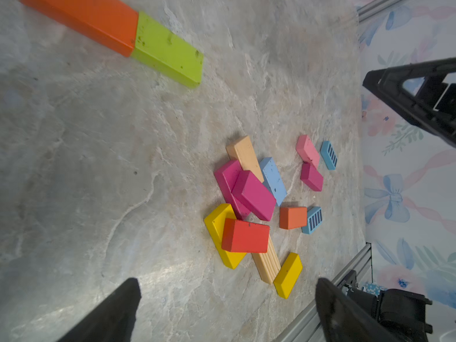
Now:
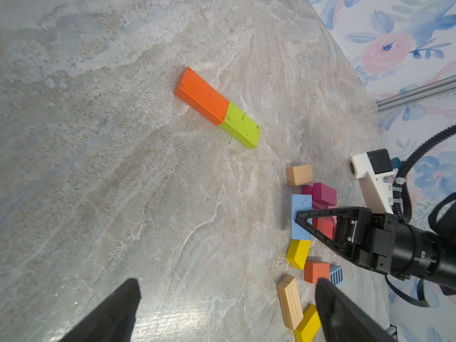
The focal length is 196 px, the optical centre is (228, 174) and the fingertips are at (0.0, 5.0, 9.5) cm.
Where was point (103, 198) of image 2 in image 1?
out of view
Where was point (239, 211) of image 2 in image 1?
[190, 177]
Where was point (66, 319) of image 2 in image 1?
out of view
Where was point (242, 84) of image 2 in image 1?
out of view
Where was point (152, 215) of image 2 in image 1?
[38, 217]
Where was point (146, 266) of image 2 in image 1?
[49, 287]
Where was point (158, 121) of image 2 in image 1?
[1, 59]
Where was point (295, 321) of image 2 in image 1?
[272, 275]
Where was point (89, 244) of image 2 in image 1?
out of view
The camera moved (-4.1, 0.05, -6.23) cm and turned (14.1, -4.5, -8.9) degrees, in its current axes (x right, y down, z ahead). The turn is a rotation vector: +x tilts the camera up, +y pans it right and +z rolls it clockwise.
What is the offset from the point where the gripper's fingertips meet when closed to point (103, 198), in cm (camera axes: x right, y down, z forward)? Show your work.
Match in image 1: out of view, so can't triangulate
Depth ≈ 16.1 cm
Right of the camera ≈ -10.2 cm
Down from the camera ≈ 1.8 cm
Offset = (right, down, depth) − fingertips = (-10.2, 1.8, 16.1) − (0.0, 5.0, 9.5) = (-10.2, -3.2, 6.6) cm
Would the fingertips close on that exact spot? no
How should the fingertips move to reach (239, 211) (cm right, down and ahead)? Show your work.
Match in image 1: (190, 177)
Lens distortion: small
Without the rotation = (190, 177) rotated by (-14.1, 4.5, 8.9) degrees = (201, 221)
Disparity in x = 201 − 239 = -38 px
Pixels from centre = 201 − 228 = -27 px
Depth = (focal length × move right − pixels from centre × move ahead) ÷ disparity = (196 × (-4.1) − (-27) × (-6.23)) ÷ (-38) = (-803.6 − 168.21) ÷ (-38) = -971.81 ÷ (-38) = 25.6 cm
Right of the camera ≈ 1.5 cm
Down from the camera ≈ 4.5 cm
Offset = (right, down, depth) − fingertips = (1.5, 4.5, 25.6) − (0.0, 5.0, 9.5) = (1.5, -0.5, 16.1) cm
Would the fingertips close on that exact spot? no
